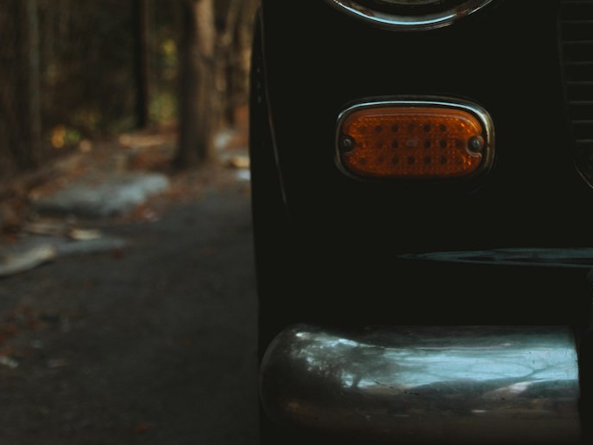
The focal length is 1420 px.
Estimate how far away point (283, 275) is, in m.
1.127
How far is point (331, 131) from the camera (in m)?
1.098
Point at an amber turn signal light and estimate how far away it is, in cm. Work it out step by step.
Pixel: (413, 141)
Edges: (339, 141), (490, 141)
Size in the image = 490 − 339 = 151 px
Actual size ≈ 11.6 cm
Distance = focal length × actual size / size in the image = 1420 × 11.6 / 151 = 109.1 cm
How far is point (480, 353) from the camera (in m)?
1.019
